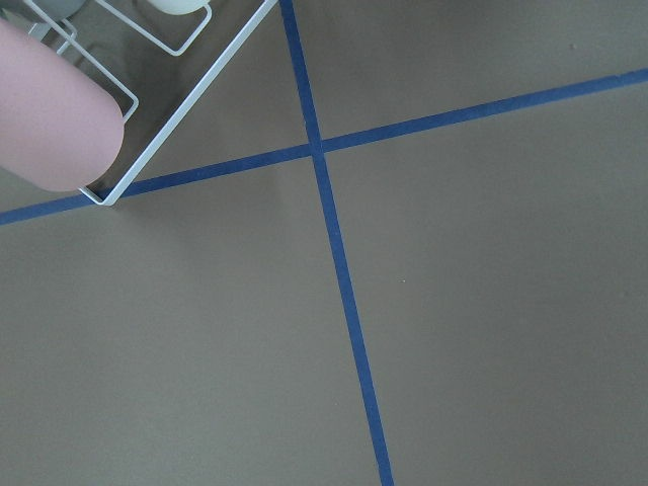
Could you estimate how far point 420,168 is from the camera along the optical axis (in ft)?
1.20

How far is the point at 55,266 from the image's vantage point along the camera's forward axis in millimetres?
382

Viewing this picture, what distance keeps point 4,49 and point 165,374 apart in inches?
9.86

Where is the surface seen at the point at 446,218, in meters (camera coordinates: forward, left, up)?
(0.365, -0.094, 0.021)

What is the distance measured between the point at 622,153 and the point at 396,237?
0.598 ft

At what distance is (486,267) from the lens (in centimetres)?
36.5

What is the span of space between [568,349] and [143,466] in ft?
1.15

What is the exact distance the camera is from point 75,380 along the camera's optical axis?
38.4 cm

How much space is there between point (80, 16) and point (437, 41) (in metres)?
0.28

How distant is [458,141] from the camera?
0.36 metres

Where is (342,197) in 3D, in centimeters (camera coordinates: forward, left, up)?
(36.9, -1.4, 3.8)

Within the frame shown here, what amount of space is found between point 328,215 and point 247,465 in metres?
0.21

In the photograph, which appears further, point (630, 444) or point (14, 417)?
point (14, 417)

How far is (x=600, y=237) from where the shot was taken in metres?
0.36

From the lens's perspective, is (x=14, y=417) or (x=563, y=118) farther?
(x=14, y=417)

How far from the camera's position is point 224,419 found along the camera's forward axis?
1.242 ft

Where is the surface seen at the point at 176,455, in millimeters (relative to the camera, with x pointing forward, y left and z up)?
(381, 120, -170)

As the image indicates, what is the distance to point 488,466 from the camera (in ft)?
1.21

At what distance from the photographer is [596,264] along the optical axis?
1.183 feet

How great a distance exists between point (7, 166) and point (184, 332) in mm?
172
